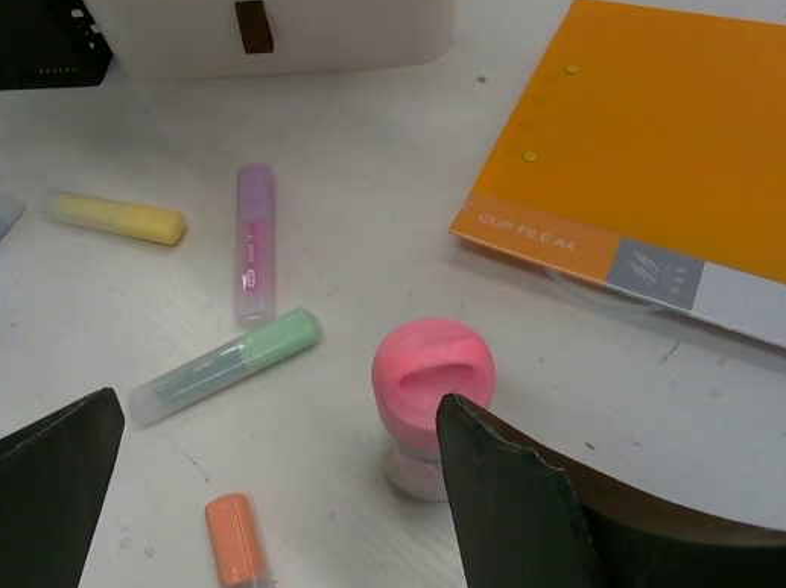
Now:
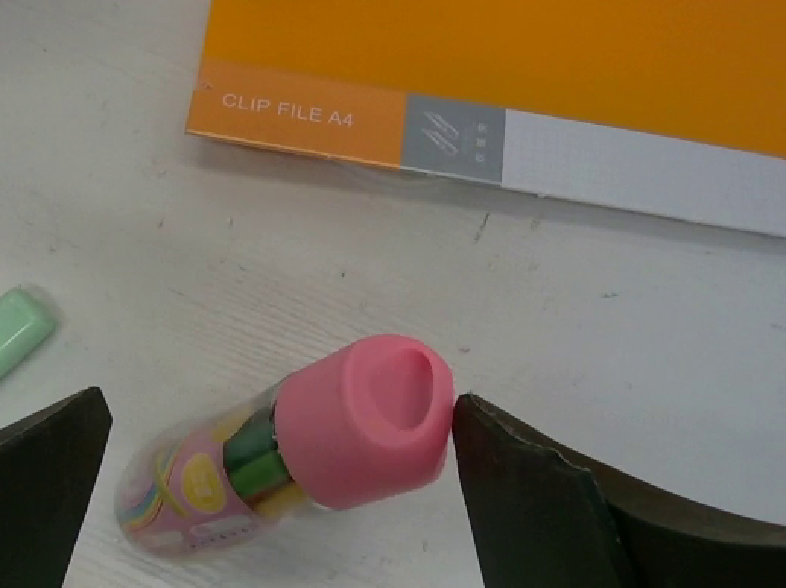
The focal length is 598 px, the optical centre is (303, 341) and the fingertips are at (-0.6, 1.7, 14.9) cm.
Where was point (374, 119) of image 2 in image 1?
[591, 248]
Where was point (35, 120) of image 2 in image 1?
[345, 215]
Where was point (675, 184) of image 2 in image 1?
out of view
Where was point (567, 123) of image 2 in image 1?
[762, 281]
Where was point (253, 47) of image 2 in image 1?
[509, 190]
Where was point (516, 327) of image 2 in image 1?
[689, 437]
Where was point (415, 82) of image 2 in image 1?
[630, 231]
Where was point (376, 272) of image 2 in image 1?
[569, 365]
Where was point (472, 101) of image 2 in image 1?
[675, 250]
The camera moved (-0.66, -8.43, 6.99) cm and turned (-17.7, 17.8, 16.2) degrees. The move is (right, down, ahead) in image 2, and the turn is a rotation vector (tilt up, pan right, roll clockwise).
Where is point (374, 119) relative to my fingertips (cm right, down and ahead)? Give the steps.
Match in image 1: (591, 248)
Lens distortion: small
Without the rotation = (591, 248) rotated by (17.7, -17.8, -16.2) degrees = (343, 6)
Disparity in y = 6 - 119 = -113 px
Pixels from centre = 6 - 341 = -335 px
Depth = (focal length * move down - pixels from centre * move ahead) / disparity = (598 * (-8.43) - (-335) * 6.99) / (-113) = (-5041.14 - (-2341.65)) / (-113) = -2699.49 / (-113) = 23.9 cm
Right of the camera = (x - centre x) * depth / focal length = (374 - 303) * 23.9 / 598 = 2.8 cm
Down from the camera = (y - centre y) * depth / focal length = (119 - 341) * 23.9 / 598 = -8.9 cm
From the fingertips = (right, down, depth) - fingertips = (2.8, -8.9, 23.9) - (-0.6, 1.7, 14.9) = (3.4, -10.6, 9.0) cm
Would closing now pinch that exact spot? no
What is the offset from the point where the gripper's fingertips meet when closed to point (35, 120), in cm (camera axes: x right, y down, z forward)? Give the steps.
Match in image 1: (345, 215)
Lens distortion: small
Without the rotation = (345, 215) rotated by (17.7, -17.8, -16.2) degrees = (77, 13)
Disparity in y = 13 - 120 = -107 px
Pixels from centre = 13 - 341 = -328 px
Depth = (focal length * move down - pixels from centre * move ahead) / disparity = (598 * (-8.43) - (-328) * 6.99) / (-107) = (-5041.14 - (-2292.72)) / (-107) = -2748.42 / (-107) = 25.7 cm
Right of the camera = (x - centre x) * depth / focal length = (35 - 303) * 25.7 / 598 = -11.5 cm
Down from the camera = (y - centre y) * depth / focal length = (120 - 341) * 25.7 / 598 = -9.5 cm
From the fingertips = (right, down, depth) - fingertips = (-11.5, -9.5, 25.7) - (-0.6, 1.7, 14.9) = (-10.9, -11.2, 10.8) cm
Would closing now pinch that exact spot? no
